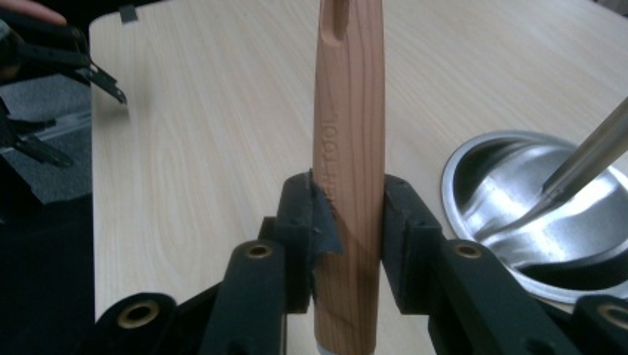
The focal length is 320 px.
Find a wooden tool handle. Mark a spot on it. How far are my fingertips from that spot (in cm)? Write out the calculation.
Where the fingertips would meet: at (339, 196), depth ≈ 11.2 cm
Wooden tool handle: at (350, 55), depth ≈ 8.5 cm
Ahead = object depth - fingertip depth = 8.5 - 11.2 = -2.7 cm
Right of the fingertips ≈ 0.1 cm
Down from the fingertips ≈ -3.9 cm
Total distance = √(ahead² + right² + down²) = √((-2.7)² + 0.1² + (-3.9)²) = 4.7 cm
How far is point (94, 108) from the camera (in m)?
0.330
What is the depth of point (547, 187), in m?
0.223
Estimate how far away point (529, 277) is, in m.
0.211
